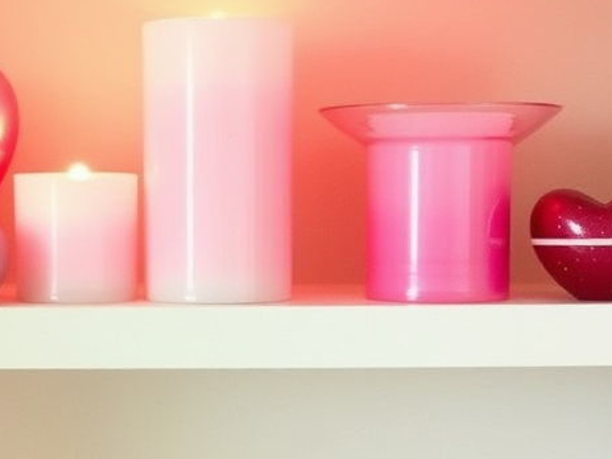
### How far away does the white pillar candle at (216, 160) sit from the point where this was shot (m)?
The white pillar candle at (216, 160) sits 1.21 metres from the camera.

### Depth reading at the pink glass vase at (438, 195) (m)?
From the viewpoint of this photo, the pink glass vase at (438, 195) is 1.21 metres away.

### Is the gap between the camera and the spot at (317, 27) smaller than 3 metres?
yes

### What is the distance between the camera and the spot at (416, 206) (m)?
The spot at (416, 206) appears at a camera distance of 1.21 metres.

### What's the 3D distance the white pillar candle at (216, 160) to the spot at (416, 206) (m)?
Taking depth into account, the white pillar candle at (216, 160) and the spot at (416, 206) are 0.10 metres apart.

